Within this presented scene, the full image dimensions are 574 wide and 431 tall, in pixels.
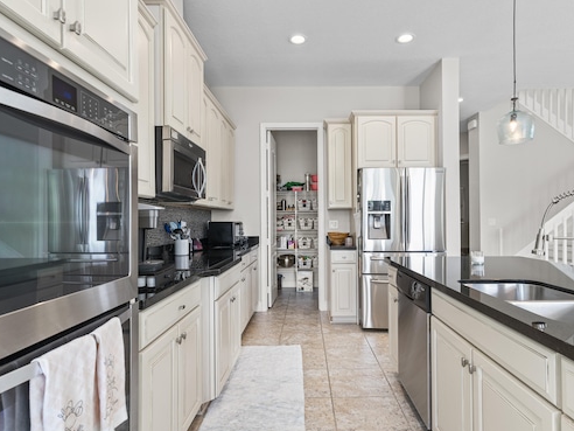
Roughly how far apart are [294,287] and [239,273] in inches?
130

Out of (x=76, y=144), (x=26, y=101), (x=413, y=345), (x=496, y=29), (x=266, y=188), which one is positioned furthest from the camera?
(x=266, y=188)

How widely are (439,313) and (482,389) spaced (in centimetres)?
48

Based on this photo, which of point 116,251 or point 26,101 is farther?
point 116,251

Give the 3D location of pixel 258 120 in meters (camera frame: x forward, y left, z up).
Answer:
(4.79, 0.37, 1.25)

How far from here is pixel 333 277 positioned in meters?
4.27

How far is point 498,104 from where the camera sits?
19.2ft

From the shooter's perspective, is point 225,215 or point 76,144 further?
point 225,215

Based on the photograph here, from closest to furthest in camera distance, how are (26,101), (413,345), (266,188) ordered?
1. (26,101)
2. (413,345)
3. (266,188)

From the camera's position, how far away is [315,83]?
15.2ft

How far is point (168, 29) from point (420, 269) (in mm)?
2057

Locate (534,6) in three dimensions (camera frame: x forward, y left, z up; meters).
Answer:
(2.88, -2.05, 1.73)

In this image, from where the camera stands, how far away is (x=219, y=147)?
153 inches

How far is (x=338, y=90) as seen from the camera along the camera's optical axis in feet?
15.6

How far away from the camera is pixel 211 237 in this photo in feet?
13.6

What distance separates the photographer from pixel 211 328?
226 cm

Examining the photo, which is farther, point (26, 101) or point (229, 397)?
point (229, 397)

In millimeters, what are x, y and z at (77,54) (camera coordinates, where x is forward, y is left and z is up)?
(1025, 575, 445)

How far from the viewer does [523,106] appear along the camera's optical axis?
579 cm

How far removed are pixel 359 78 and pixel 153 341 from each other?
397 centimetres

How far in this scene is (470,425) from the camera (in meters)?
1.38

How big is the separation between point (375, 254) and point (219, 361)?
216 cm

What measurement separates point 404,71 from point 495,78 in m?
1.32
